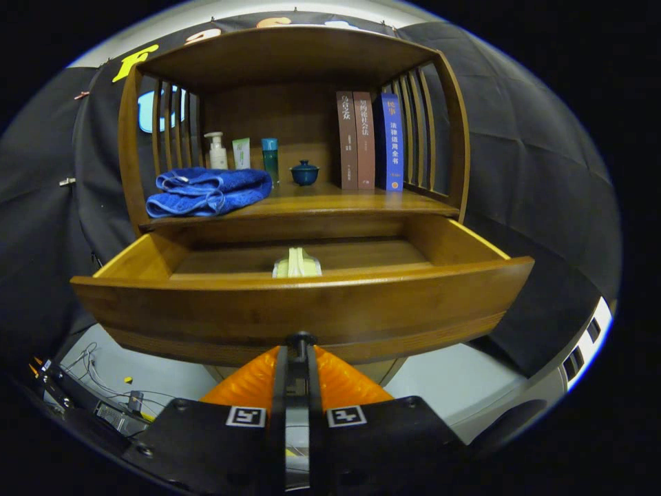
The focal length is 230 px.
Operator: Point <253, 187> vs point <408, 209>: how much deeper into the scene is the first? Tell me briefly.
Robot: Depth difference is 0.053 meters.
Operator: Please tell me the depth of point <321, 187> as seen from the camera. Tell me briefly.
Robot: It's 0.486 meters away.
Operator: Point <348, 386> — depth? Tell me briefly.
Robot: Estimated at 0.088 meters.
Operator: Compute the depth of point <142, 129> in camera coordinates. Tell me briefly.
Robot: Point <142, 129> sits about 0.618 meters away.
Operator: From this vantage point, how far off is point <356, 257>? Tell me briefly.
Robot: I'd estimate 0.406 meters.
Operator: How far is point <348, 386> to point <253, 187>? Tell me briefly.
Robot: Straight line: 0.377 meters.
